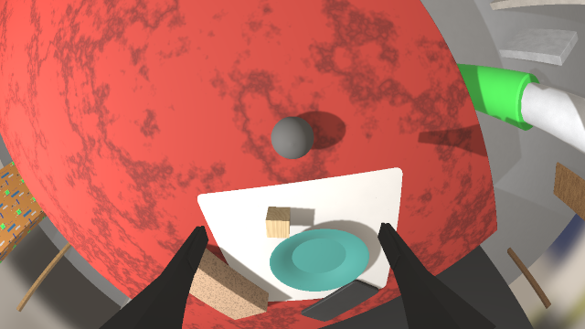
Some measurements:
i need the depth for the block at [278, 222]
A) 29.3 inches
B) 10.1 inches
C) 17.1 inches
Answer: B
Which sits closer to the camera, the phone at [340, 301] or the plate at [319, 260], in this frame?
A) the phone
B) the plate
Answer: B
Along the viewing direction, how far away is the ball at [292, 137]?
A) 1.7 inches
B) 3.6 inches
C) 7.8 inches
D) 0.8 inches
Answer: C
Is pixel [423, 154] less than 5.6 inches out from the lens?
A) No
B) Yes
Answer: A
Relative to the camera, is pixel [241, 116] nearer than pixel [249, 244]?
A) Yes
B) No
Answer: A
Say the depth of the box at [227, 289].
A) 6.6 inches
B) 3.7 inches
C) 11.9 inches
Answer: C
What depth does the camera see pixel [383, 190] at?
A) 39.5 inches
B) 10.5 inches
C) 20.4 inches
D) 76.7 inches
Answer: B
